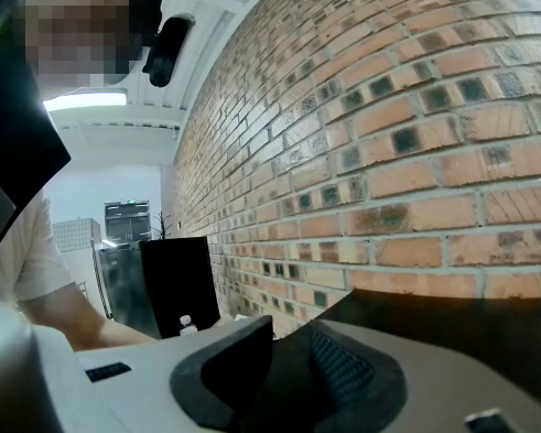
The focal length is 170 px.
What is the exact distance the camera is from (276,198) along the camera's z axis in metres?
0.495

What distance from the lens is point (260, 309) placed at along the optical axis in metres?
0.600

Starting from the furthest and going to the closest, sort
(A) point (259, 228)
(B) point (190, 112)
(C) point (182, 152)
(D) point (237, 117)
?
1. (C) point (182, 152)
2. (B) point (190, 112)
3. (D) point (237, 117)
4. (A) point (259, 228)

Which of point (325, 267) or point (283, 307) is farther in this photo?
point (283, 307)

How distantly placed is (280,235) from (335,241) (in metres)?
0.182

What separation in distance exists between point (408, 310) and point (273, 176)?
452 mm

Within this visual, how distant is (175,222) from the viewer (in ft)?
7.953

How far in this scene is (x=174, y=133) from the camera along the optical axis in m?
2.239

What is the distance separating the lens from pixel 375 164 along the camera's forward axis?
10.40 inches

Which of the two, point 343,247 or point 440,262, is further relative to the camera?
point 343,247

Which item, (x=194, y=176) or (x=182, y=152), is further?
(x=182, y=152)

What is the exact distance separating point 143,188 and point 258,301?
3.725 metres

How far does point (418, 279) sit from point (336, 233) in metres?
0.181

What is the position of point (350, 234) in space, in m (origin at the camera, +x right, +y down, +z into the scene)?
(0.161, 0.033, 0.307)

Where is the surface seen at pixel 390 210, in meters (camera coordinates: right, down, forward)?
(0.206, -0.014, 0.245)

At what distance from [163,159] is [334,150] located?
284.2cm

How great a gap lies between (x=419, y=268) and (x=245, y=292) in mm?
663

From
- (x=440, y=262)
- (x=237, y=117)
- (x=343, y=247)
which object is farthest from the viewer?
(x=237, y=117)

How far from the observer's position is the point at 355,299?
232 mm

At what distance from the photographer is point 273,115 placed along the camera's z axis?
48.9cm

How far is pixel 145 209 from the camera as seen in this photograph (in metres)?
3.179

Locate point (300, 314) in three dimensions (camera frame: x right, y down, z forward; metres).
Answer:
(0.083, 0.284, 0.425)

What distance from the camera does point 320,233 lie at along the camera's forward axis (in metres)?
0.369
